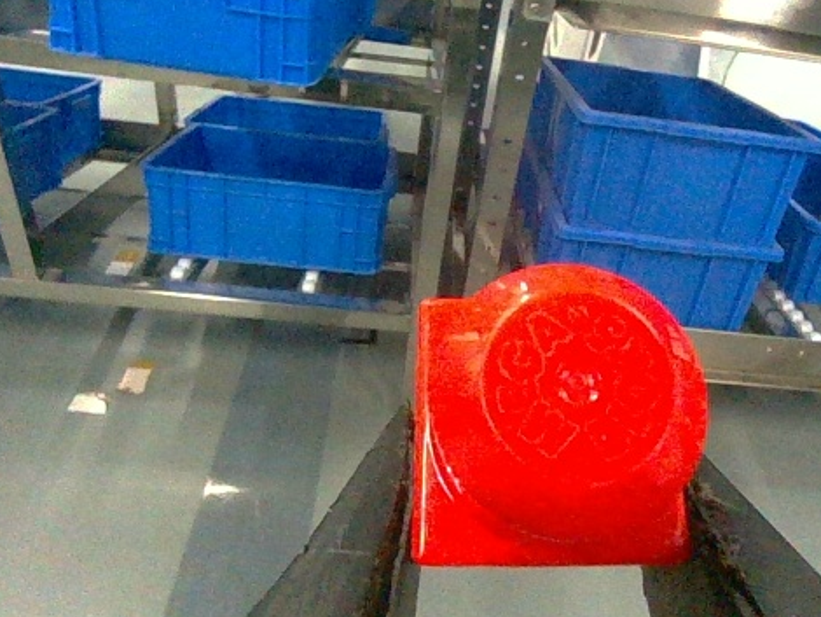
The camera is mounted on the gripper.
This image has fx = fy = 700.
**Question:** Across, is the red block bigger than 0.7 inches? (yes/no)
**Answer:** Yes.

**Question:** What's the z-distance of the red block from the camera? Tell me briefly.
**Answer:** The distance between the lens and the red block is 2.7 inches.

